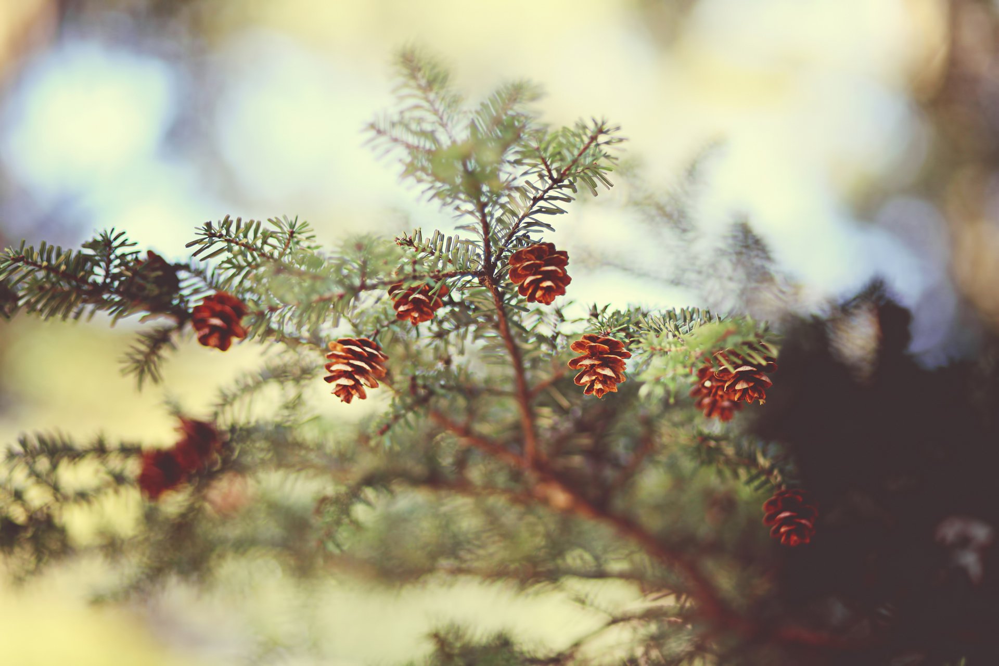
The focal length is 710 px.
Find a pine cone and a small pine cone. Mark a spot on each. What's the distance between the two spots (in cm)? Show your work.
Pine cone: at (355, 367), depth ≈ 20.2 cm
Small pine cone: at (539, 271), depth ≈ 19.1 cm
Offset in the image plane ≈ 5.8 cm
Depth offset = 20.2 - 19.1 = 1.1 cm
Straight-line distance = √(offset in the image plane² + depth offset²) = √(5.8² + 1.1²) = 5.9 cm
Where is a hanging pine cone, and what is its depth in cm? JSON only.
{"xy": [599, 363], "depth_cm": 19.1}
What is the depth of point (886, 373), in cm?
29.1
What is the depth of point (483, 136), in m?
0.198
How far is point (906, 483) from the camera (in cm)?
28.0
